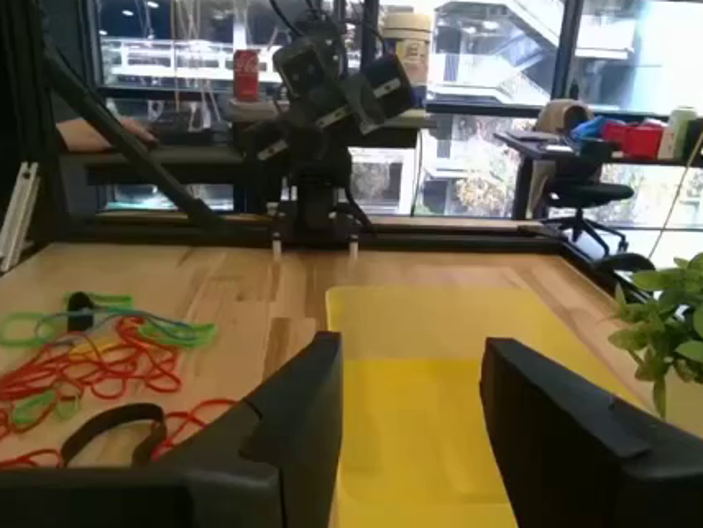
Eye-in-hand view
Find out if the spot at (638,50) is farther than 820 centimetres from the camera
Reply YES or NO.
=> NO
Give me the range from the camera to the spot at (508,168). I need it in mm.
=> It's about 3412 millimetres away.
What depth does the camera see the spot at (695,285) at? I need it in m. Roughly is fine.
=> 0.33 metres.
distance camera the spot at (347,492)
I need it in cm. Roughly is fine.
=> 32 centimetres or so.
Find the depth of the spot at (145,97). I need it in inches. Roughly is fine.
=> Depth: 127 inches.
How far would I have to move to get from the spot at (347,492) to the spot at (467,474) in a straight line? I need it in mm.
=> About 80 millimetres apart.
